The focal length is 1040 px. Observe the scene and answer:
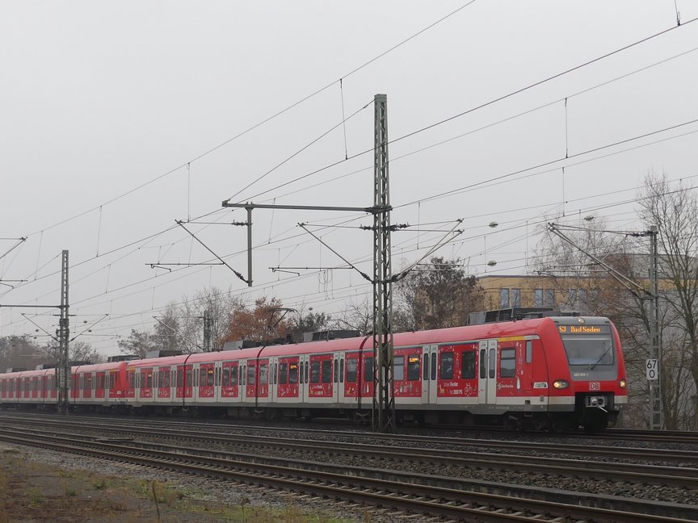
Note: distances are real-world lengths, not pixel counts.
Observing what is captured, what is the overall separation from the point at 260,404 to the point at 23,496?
27232 mm

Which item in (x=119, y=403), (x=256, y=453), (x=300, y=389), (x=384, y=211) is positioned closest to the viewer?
(x=256, y=453)

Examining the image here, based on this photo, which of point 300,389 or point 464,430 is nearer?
point 464,430

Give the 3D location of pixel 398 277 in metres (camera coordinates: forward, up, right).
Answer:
(30.53, -0.46, 1.46)

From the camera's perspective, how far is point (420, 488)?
15.1m

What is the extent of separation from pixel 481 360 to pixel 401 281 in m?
34.3

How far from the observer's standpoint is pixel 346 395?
120ft

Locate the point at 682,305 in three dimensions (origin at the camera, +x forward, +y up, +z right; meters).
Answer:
(44.06, -1.85, 14.02)

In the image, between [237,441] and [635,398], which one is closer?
[237,441]

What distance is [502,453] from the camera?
21.0 meters

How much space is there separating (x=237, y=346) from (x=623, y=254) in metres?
18.1

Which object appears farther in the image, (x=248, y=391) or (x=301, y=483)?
(x=248, y=391)

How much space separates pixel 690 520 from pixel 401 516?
3.94 meters

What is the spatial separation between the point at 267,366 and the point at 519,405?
17580mm

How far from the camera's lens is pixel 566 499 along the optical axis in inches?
526

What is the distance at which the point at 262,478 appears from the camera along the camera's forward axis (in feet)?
59.2

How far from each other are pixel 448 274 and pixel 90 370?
24.3 meters

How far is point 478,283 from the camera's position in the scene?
69.0 meters

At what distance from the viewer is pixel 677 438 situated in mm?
24477

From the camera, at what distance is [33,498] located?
15755 millimetres

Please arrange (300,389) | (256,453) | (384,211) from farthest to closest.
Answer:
(300,389) > (384,211) > (256,453)

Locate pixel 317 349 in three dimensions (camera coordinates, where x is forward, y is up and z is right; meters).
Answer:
(38.90, -3.32, -1.17)

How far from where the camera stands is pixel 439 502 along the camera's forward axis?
1434 cm
